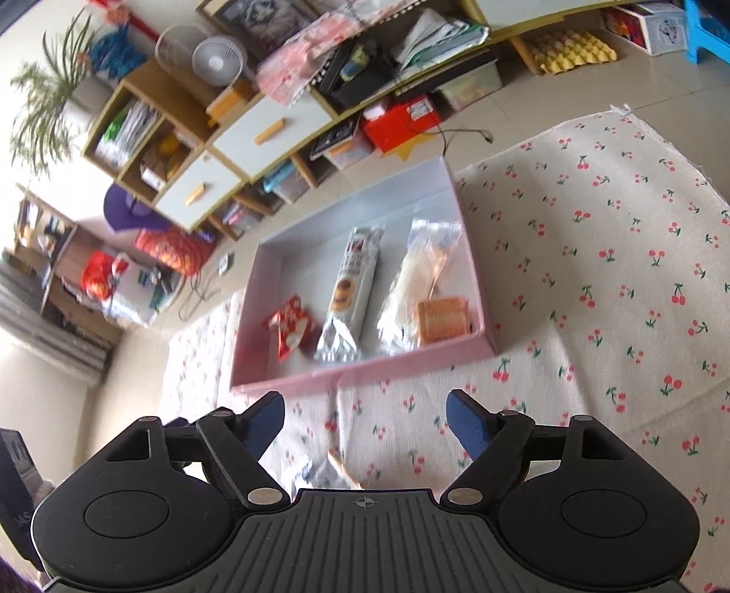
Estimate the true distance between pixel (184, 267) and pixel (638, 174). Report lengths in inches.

approx 65.0 inches

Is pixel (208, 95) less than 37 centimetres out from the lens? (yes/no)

No

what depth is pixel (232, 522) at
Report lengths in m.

That's 0.048 metres.

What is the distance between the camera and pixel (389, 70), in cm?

It's 78.3 centimetres away.

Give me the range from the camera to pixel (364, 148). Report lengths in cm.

103.8 centimetres or so.

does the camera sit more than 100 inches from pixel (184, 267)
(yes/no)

No

